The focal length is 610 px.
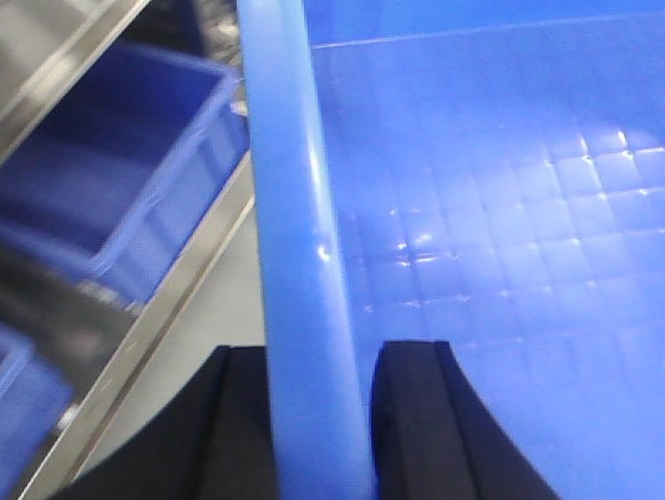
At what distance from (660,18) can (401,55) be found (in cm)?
15.9

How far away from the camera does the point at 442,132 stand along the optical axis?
31.3 centimetres

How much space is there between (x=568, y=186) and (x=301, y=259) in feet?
0.783

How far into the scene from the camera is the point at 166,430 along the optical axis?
0.084 meters

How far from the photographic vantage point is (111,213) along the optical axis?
3.356 feet

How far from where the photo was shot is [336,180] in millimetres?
320

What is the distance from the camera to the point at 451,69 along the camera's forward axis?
13.01 inches

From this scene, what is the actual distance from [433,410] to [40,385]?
0.770m

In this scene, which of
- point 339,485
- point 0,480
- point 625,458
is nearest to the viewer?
point 339,485

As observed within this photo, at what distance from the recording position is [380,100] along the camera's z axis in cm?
32.3

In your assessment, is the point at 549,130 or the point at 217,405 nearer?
the point at 217,405

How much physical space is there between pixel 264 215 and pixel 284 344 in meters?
0.025

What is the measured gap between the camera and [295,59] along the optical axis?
11.2cm

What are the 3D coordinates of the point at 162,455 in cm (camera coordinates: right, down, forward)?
(-2.1, 2.5, 7.9)

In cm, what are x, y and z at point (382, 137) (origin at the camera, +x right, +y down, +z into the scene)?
(2.6, -5.8, 31.7)

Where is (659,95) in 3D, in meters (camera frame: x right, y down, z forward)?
(0.177, -0.084, 0.336)

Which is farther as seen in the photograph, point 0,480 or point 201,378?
point 0,480

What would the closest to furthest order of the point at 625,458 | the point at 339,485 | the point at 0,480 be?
1. the point at 339,485
2. the point at 625,458
3. the point at 0,480

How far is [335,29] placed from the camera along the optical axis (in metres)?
0.334

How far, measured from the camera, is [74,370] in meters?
0.855

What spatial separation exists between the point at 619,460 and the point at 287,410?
22.2 cm

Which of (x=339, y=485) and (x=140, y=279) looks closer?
(x=339, y=485)

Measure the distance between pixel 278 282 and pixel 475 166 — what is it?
8.75 inches
